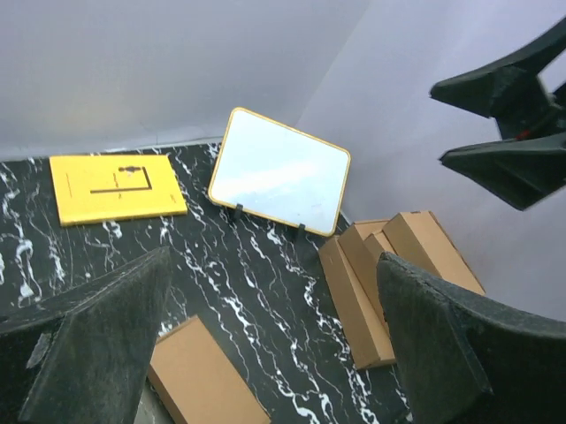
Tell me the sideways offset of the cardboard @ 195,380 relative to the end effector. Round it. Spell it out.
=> Eleven centimetres to the left.
